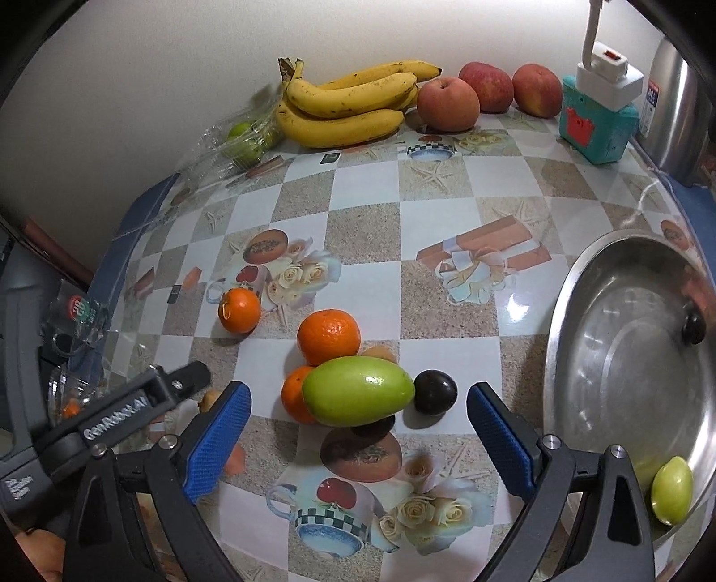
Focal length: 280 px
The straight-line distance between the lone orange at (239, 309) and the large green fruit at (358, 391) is 12.3 centimetres.
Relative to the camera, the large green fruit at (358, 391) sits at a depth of 12.0 centimetres.
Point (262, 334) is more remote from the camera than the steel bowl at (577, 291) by 8.6 centimetres.
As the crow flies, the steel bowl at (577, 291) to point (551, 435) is 10.8 centimetres.
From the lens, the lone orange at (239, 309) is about 19.6 centimetres away.
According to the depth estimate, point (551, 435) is 6.6 centimetres from the camera.
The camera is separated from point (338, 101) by 24.4 centimetres.
